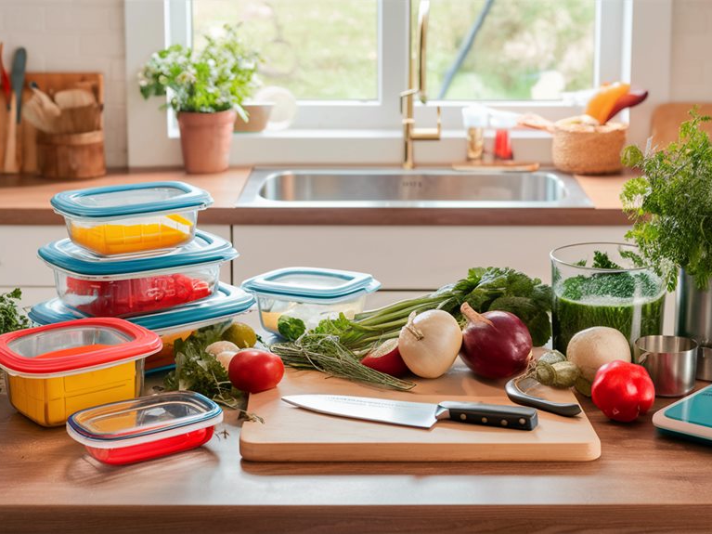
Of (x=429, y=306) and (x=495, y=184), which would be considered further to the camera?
(x=495, y=184)

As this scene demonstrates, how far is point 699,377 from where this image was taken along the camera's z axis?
5.17ft

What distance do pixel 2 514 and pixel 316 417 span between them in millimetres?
411

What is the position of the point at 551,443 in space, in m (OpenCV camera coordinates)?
(0.25, 0.22, 1.30)

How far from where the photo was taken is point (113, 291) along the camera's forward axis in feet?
5.22

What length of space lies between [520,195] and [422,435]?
6.97 feet

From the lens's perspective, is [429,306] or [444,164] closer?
[429,306]

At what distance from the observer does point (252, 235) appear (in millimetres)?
2810

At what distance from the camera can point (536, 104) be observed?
11.8 ft

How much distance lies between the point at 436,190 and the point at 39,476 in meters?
2.26

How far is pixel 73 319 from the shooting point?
62.8 inches

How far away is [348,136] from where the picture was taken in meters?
3.47

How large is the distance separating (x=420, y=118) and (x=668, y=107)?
2.77 ft

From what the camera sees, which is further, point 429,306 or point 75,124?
point 75,124

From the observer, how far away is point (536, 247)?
9.21 ft

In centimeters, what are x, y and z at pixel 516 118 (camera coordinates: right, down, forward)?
(53, -49, 337)

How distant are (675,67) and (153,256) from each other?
7.75 feet

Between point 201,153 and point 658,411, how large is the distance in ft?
7.14

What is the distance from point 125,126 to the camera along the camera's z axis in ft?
11.5

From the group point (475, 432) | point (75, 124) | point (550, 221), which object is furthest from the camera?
point (75, 124)

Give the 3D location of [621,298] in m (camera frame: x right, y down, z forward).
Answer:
(0.41, 0.05, 1.56)

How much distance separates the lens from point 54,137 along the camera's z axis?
320 cm

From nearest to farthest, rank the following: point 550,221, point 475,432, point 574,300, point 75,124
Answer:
point 475,432
point 574,300
point 550,221
point 75,124
